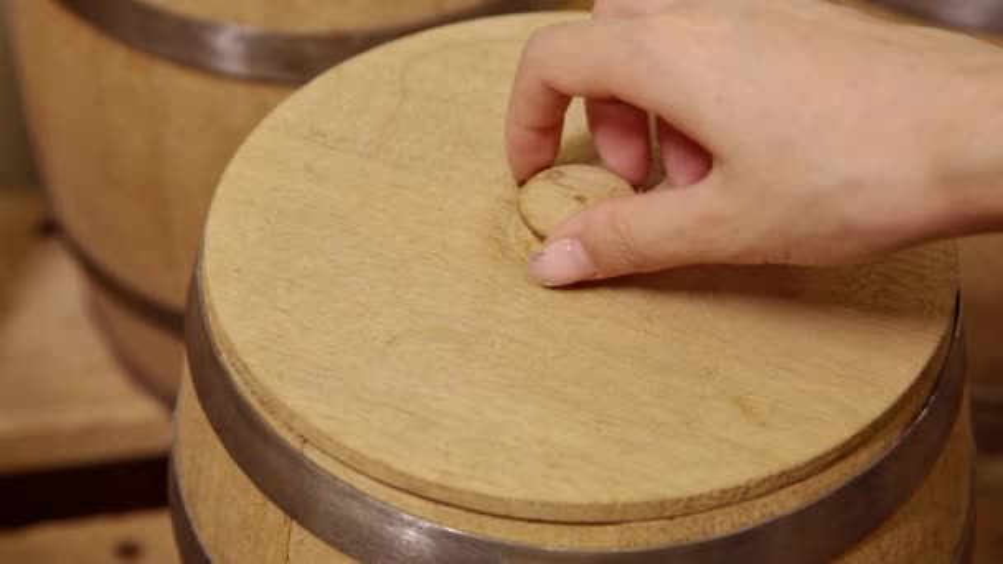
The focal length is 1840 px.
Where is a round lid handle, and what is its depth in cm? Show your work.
Location: (566, 195)
Endpoints: (520, 211), (619, 177)
Span in pixels = √((619 − 520)² + (211 − 177)²) = 105 px
Real span ≈ 3.3 cm
Distance from the camera = focal length × real span ÷ span in pixels = 1840 × 3.3 ÷ 105 = 57.8 cm
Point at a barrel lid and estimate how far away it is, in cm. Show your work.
Location: (499, 352)
Endpoints: (215, 213), (875, 424)
Span in pixels = √((875 − 215)² + (424 − 213)²) = 693 px
Real span ≈ 21.2 cm
Distance from the camera = focal length × real span ÷ span in pixels = 1840 × 21.2 ÷ 693 = 56.3 cm
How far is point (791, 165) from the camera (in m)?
0.527
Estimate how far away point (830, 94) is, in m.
0.528
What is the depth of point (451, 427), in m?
0.534
